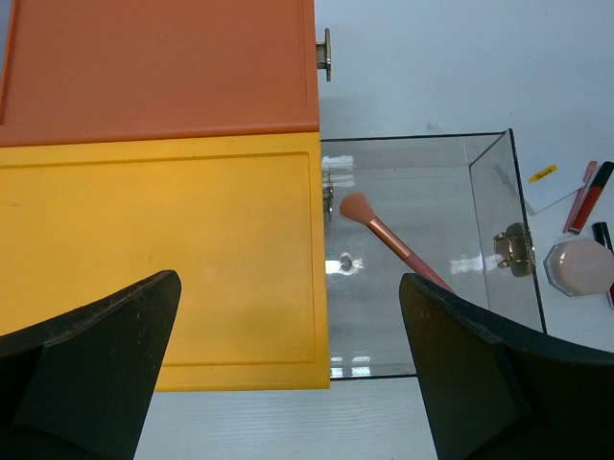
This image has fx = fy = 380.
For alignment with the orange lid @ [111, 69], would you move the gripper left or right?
Left.

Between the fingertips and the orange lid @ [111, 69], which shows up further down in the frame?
In the frame, the fingertips appear further down.

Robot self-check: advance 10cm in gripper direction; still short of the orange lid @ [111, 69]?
Yes.

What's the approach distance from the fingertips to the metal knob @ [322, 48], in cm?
The metal knob @ [322, 48]: 20.4cm.

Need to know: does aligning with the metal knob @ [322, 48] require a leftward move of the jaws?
No.

